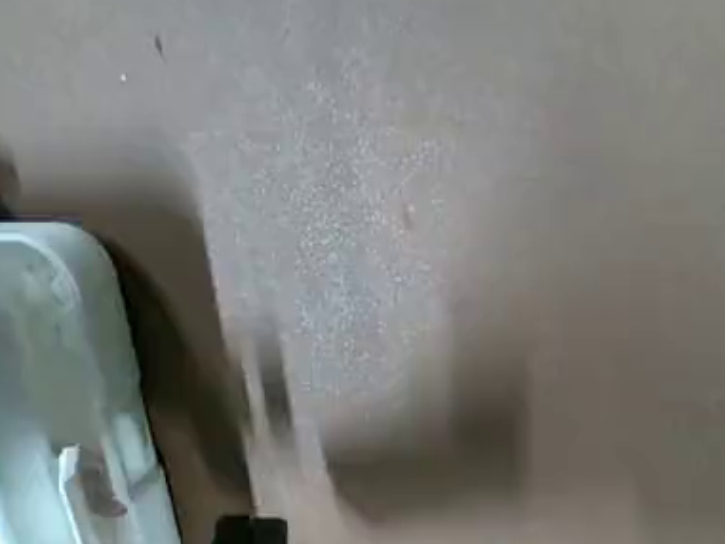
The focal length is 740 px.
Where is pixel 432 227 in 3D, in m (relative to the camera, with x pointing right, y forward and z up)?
(0.012, 0.135, 0.008)

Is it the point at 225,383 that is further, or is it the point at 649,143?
the point at 225,383

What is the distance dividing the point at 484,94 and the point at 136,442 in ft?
0.380

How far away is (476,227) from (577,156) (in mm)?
21

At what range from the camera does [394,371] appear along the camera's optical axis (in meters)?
0.149

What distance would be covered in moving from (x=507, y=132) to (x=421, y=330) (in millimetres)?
41

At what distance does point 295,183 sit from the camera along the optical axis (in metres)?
0.144

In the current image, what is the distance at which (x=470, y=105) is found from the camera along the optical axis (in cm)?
12.4

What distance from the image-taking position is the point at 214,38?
141 mm

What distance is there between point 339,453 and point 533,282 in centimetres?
6.1

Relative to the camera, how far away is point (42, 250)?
0.157m

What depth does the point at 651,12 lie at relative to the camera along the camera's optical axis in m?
0.109

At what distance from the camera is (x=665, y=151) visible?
114 mm

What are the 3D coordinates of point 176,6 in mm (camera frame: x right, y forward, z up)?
(-36, 142, 52)

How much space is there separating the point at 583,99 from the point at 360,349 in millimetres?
64

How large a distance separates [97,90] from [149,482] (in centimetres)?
9.5

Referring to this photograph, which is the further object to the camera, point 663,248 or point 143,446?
point 143,446

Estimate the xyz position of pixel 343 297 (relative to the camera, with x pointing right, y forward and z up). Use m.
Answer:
(-0.004, 0.148, -0.005)

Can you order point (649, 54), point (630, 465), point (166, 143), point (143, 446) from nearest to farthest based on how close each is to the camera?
point (649, 54) → point (630, 465) → point (166, 143) → point (143, 446)

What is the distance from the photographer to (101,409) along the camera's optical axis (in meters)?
0.167

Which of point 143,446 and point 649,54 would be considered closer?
point 649,54

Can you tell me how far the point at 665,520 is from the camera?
13.4 cm

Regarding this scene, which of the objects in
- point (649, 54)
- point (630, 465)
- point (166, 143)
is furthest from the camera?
point (166, 143)
